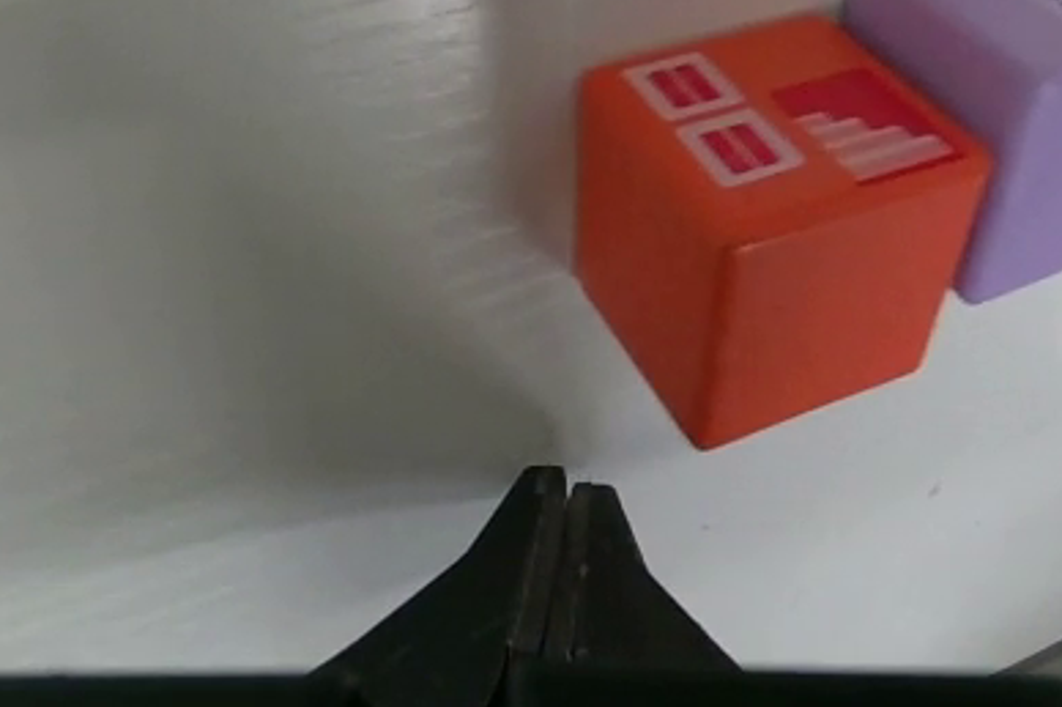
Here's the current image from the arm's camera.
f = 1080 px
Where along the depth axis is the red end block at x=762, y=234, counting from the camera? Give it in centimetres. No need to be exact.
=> 9 cm
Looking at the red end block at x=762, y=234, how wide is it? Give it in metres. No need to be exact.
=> 0.04 m
